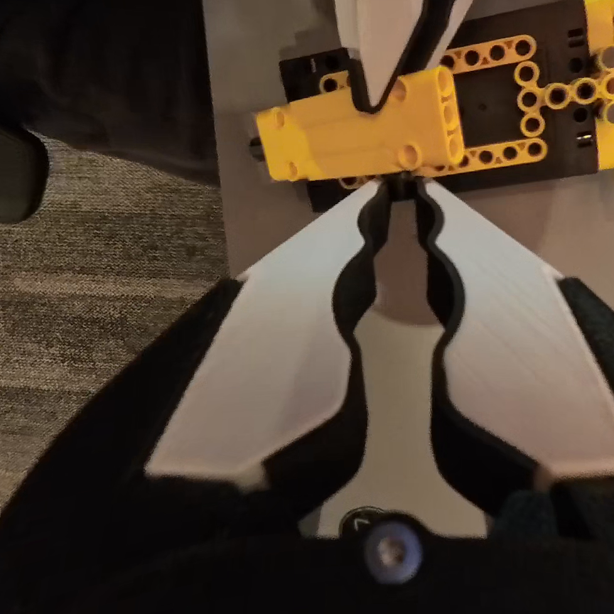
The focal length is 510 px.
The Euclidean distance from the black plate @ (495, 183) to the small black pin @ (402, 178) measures 2 inches.
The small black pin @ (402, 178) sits 5 inches from the camera.
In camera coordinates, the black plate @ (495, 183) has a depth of 7 inches.
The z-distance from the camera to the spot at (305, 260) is 4 inches.
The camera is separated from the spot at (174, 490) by 3 inches.
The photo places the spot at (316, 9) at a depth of 7 inches.
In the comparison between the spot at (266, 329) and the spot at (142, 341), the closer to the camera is the spot at (266, 329).
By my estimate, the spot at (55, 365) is 53 inches from the camera.
